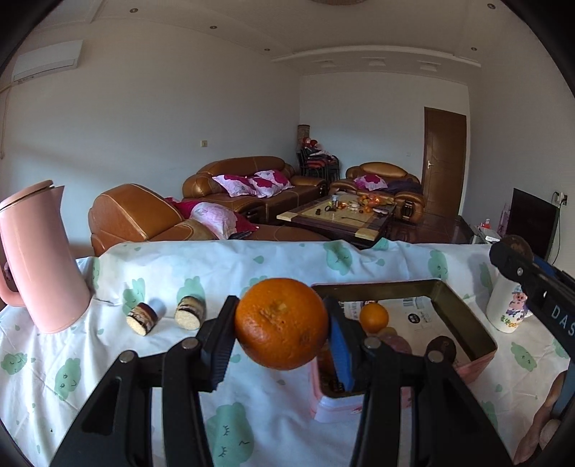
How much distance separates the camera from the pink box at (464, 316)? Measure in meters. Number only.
0.194

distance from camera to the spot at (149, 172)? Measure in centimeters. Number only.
202.9

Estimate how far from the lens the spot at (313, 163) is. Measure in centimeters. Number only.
388.2

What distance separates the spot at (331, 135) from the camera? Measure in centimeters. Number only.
405.6

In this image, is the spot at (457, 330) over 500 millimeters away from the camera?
no

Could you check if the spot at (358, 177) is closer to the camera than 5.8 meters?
yes

